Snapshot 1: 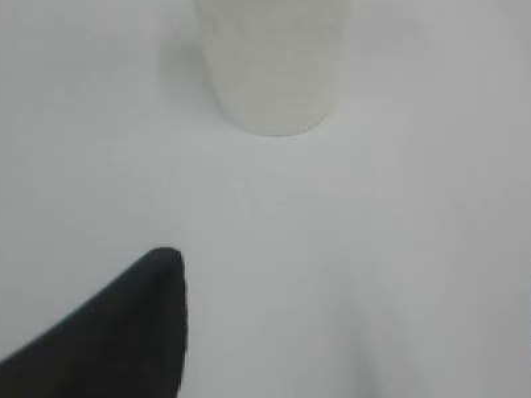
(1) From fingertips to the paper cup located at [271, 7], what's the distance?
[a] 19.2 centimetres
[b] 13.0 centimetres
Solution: [b]
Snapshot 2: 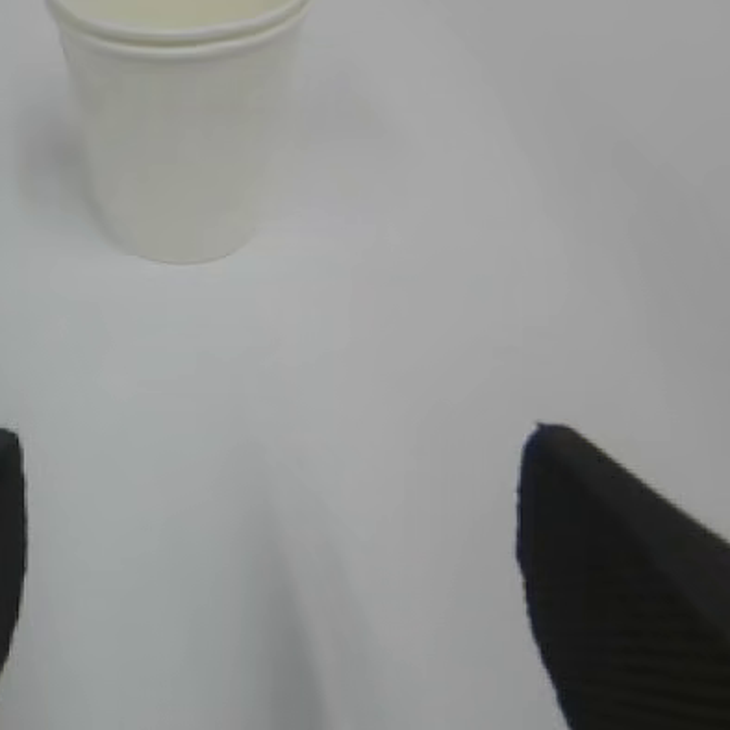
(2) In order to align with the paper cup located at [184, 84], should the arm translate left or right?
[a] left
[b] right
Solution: [a]
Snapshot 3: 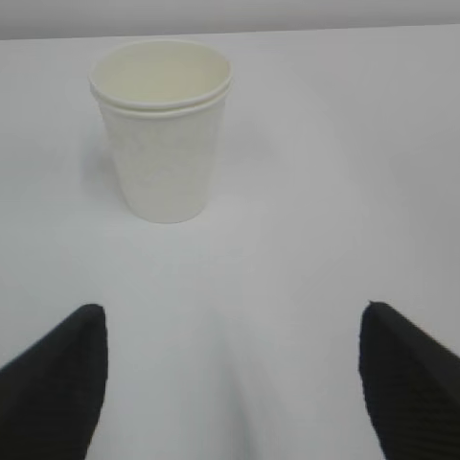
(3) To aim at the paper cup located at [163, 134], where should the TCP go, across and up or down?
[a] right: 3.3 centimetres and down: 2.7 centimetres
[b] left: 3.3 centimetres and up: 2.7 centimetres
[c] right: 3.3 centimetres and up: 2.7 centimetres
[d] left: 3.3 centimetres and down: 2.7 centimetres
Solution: [b]
